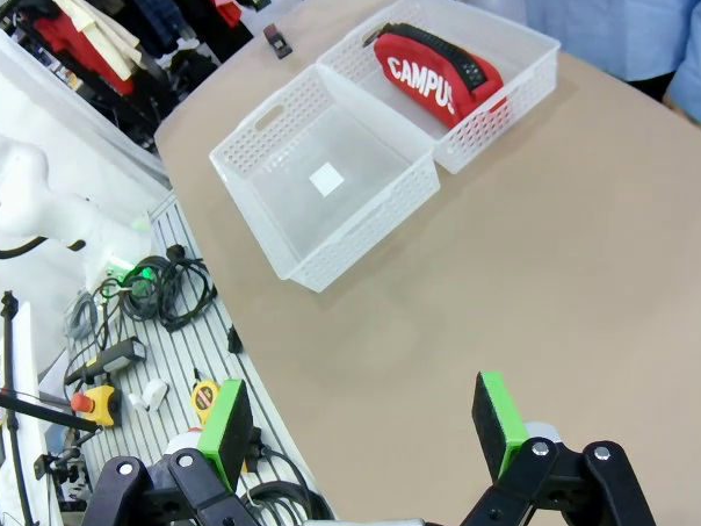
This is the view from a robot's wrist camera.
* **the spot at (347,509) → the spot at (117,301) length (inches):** 29.7
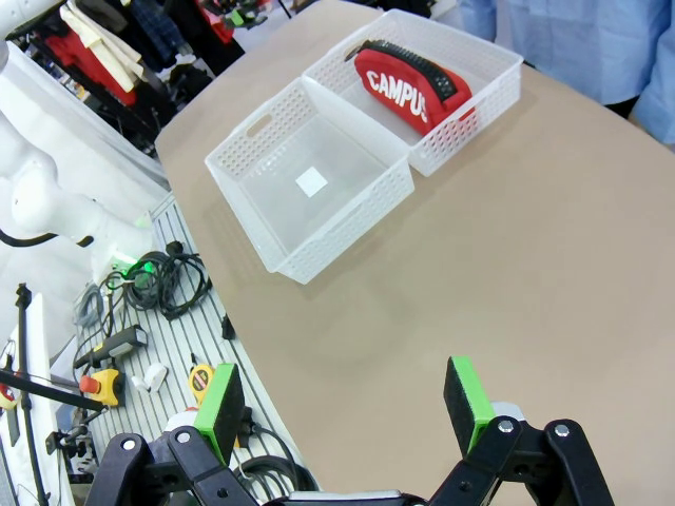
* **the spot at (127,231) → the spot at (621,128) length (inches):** 40.6
